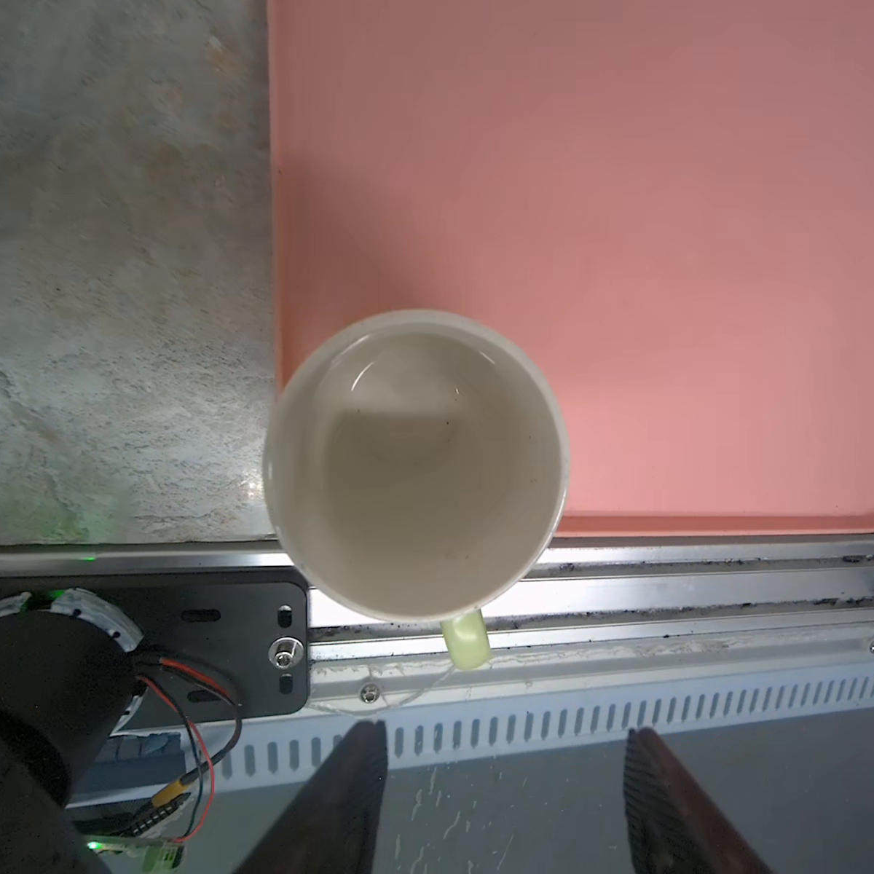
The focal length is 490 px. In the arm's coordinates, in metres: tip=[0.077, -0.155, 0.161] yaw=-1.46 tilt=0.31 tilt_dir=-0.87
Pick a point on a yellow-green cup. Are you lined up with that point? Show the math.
Yellow-green cup: at (415, 457)
Where the gripper would land: (416, 477)
Gap right in the image ≈ -0.001 m
Gap up in the image ≈ 0.014 m
Image right, in the arm's axes = (cos(yaw), sin(yaw)) = (cos(-1.46), sin(-1.46)) = (0.111, -0.994)
Image up, in the arm's axes = (-sin(yaw), cos(yaw)) = (0.994, 0.111)
Move = gap right × image right + gap up × image up = -0.001 × (0.111, -0.994) + 0.014 × (0.994, 0.111) = (0.014, 0.003) m
New position = tip + move = (0.077, -0.155) + (0.014, 0.003) = (0.091, -0.152) m
Distance to move = √(0.014² + 0.003²) = 0.014 m
Lined up (within 0.02 m)? 0.014 < 0.02, so yes
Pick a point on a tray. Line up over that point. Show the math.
Tray: at (711, 192)
Where the gripper would land: (416, 477)
Gap right in the image ≈ 0.149 m
Gap up in the image ≈ 0.126 m
Image right, in the arm's axes = (cos(yaw), sin(yaw)) = (cos(-1.46), sin(-1.46)) = (0.111, -0.994)
Image up, in the arm's axes = (-sin(yaw), cos(yaw)) = (0.994, 0.111)
Move = gap right × image right + gap up × image up = 0.149 × (0.111, -0.994) + 0.126 × (0.994, 0.111) = (0.142, -0.134) m
New position = tip + move = (0.077, -0.155) + (0.142, -0.134) = (0.219, -0.289) m
Distance to move = √(0.142² + (-0.134)²) = 0.195 m
Lined up before the move (within 0.02 m)? 0.195 ≥ 0.02, so no
